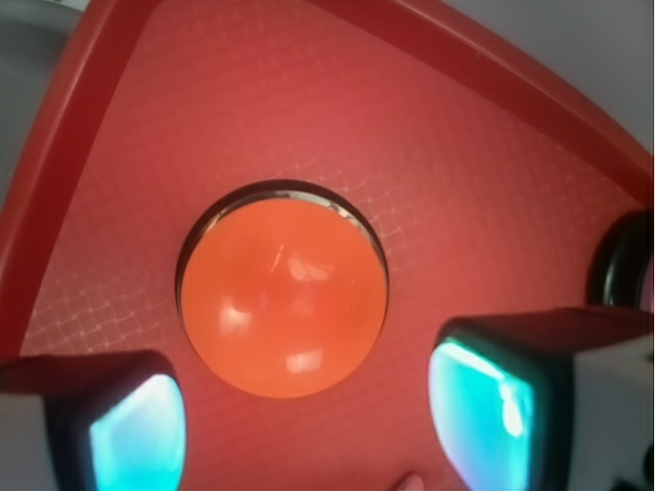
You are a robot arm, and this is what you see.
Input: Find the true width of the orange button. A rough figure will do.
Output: 3 in.
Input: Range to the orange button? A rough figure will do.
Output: 4 in.
